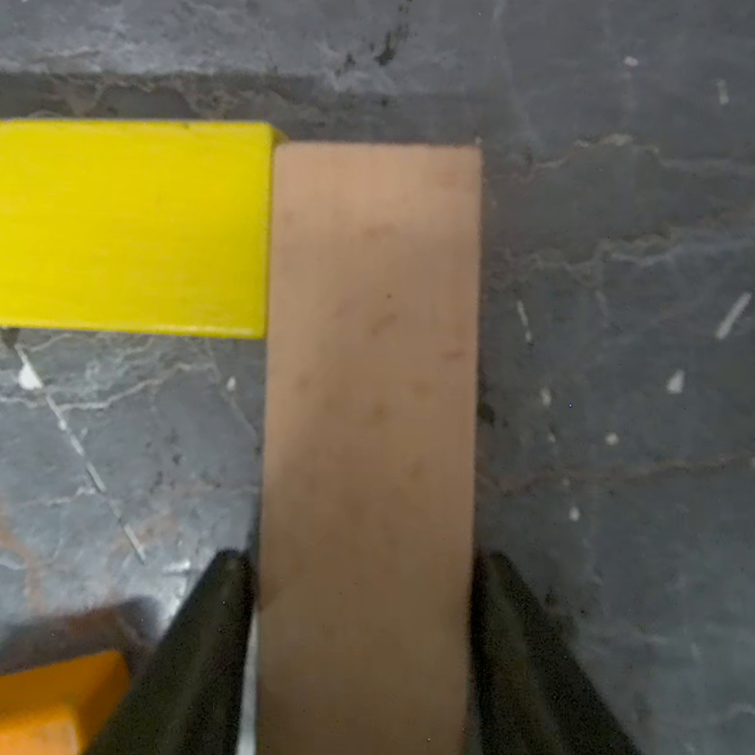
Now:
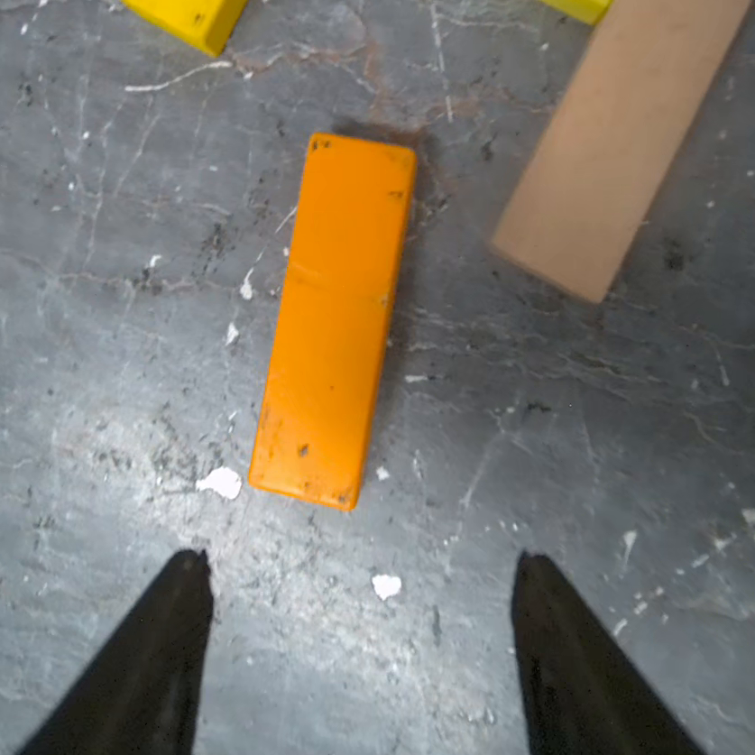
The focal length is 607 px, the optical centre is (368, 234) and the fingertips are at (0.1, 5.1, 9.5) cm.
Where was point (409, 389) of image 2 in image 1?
out of view
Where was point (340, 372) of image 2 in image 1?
out of view
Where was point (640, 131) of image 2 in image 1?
[399, 524]
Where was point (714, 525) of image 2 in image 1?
out of view
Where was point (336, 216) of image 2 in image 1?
out of view
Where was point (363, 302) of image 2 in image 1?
out of view
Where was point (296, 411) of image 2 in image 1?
out of view
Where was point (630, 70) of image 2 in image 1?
[342, 429]
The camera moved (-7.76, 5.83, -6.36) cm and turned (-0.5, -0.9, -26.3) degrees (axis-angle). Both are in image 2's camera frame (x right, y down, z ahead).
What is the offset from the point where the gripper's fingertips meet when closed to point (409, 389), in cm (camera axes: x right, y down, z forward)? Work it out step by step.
In image 1: out of view, so can't triangulate
Estimated depth ≈ 16.5 cm
Right of the camera ≈ 1.1 cm
Down from the camera ≈ 3.9 cm
From the fingertips = (right, down, depth) - fingertips = (1.1, 3.9, 16.5) - (0.1, 5.1, 9.5) = (1.0, -1.2, 7.0) cm
Would the fingertips close on that exact spot? no
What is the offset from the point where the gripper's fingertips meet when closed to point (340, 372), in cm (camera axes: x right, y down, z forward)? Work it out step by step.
In image 1: out of view, so can't triangulate
Estimated depth ≈ 15.3 cm
Right of the camera ≈ -0.7 cm
Down from the camera ≈ 3.2 cm
From the fingertips = (right, down, depth) - fingertips = (-0.7, 3.2, 15.3) - (0.1, 5.1, 9.5) = (-0.8, -1.9, 5.8) cm
Would the fingertips close on that exact spot? no
